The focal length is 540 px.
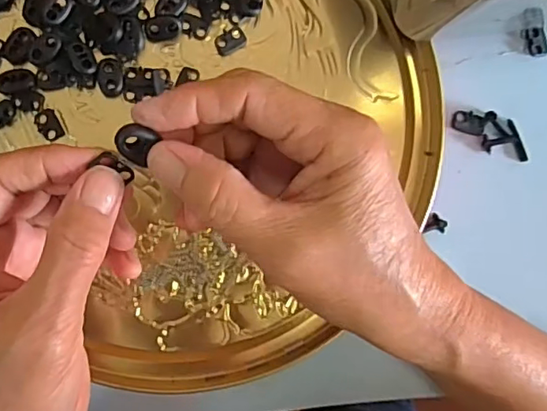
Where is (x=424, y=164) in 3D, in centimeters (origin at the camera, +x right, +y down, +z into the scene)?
(8.5, -2.5, 33.1)

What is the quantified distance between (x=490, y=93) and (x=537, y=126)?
0.104 feet

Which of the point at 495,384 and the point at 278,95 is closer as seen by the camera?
the point at 278,95

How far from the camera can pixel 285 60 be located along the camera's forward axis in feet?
1.040

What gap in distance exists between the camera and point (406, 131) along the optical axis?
331 mm

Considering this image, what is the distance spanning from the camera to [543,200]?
34.8 cm

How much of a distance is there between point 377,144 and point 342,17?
15.1 centimetres

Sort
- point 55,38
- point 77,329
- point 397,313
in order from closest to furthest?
1. point 77,329
2. point 397,313
3. point 55,38

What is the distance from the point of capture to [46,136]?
0.295 m

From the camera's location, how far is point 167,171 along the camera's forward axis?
20.5 cm

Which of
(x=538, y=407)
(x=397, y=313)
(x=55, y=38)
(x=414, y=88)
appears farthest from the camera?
(x=414, y=88)

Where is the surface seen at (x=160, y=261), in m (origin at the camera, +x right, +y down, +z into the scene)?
(-0.064, 0.031, 0.307)

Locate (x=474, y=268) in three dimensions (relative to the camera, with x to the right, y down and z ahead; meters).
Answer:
(0.112, 0.034, 0.342)

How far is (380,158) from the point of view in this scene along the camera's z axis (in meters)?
0.203

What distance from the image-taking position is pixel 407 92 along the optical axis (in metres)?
0.330

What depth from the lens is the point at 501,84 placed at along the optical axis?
0.341 m

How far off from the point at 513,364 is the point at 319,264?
0.090 m

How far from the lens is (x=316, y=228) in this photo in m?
0.201

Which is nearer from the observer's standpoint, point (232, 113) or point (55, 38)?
point (232, 113)

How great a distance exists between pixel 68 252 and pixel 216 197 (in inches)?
2.22

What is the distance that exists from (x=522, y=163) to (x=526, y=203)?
23 mm

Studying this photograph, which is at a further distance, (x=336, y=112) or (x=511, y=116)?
(x=511, y=116)

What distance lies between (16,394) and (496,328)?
18.0 centimetres
